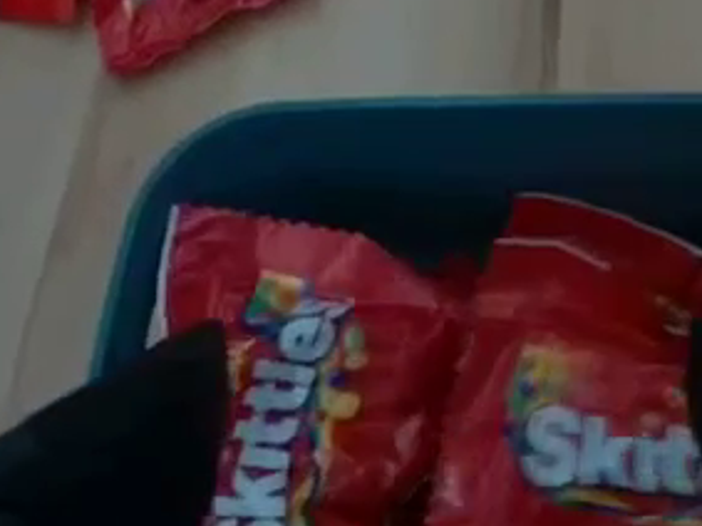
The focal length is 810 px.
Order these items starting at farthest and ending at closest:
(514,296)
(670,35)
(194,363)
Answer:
(670,35)
(514,296)
(194,363)

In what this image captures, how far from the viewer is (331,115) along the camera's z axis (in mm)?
157

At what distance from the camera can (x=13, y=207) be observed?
23.4 cm

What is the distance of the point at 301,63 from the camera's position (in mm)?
233

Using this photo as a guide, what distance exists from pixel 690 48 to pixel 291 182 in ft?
0.384

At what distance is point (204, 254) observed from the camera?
0.527ft

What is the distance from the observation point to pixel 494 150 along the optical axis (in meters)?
0.159

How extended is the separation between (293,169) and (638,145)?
7.0cm

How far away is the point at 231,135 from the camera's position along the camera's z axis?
0.533 feet

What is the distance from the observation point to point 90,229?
22.7 centimetres

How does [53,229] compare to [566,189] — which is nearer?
[566,189]

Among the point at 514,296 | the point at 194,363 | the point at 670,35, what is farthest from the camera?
the point at 670,35

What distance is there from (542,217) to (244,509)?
79mm

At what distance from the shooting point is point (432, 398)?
151 mm

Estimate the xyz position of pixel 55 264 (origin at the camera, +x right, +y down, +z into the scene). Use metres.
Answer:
(-0.082, 0.000, 0.225)

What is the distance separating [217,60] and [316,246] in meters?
0.103

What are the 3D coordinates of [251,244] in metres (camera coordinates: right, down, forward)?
(-0.020, -0.004, 0.161)

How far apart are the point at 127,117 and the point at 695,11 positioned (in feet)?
0.540

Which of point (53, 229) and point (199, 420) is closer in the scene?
point (199, 420)

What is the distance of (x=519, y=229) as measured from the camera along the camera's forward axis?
16.1 centimetres

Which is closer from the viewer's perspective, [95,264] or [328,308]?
[328,308]

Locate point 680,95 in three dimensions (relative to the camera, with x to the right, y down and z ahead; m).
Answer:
(0.059, -0.030, 0.140)

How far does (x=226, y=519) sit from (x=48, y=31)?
0.593 feet
